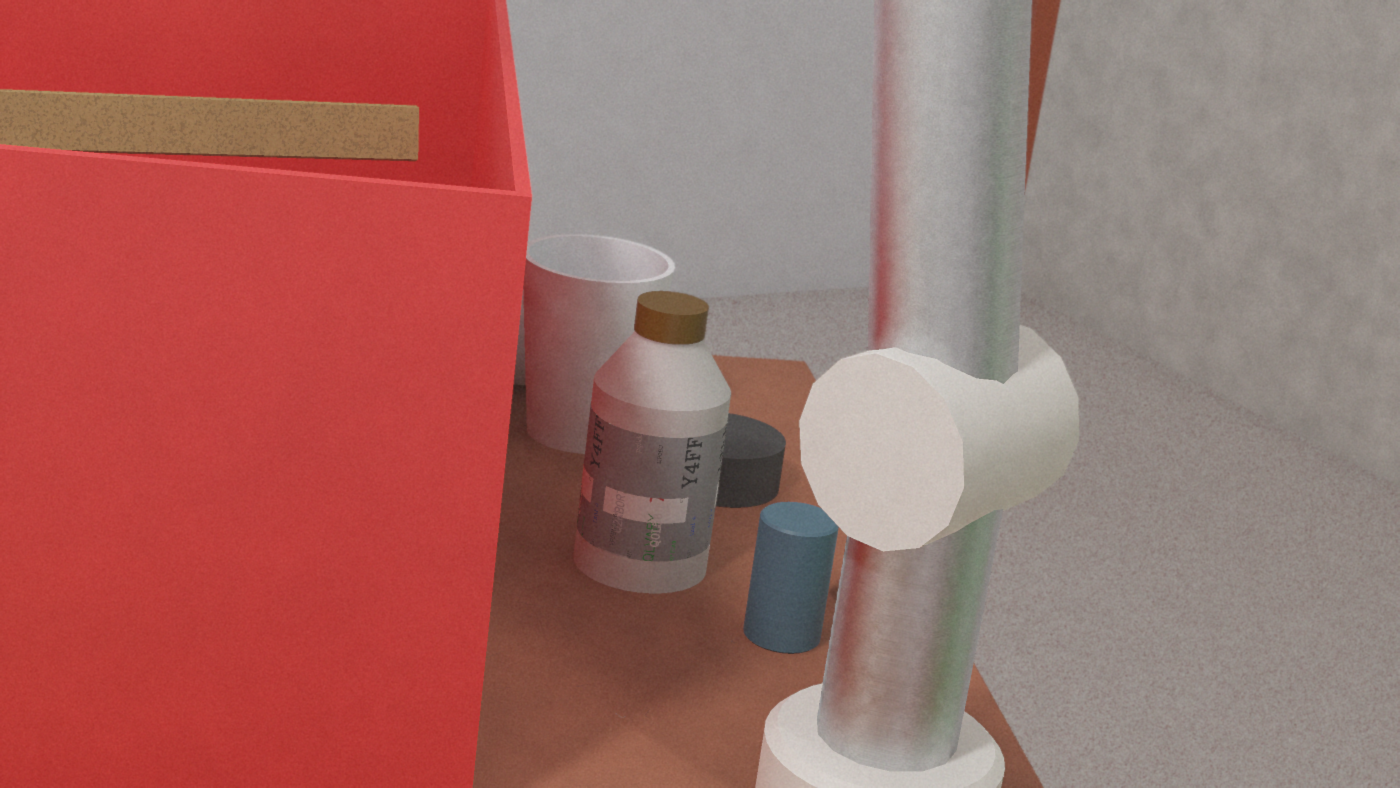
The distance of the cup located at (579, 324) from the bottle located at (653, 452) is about 5.6 in.
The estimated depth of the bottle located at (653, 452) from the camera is 34.1 in.
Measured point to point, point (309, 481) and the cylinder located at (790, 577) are 9.7 in apart.
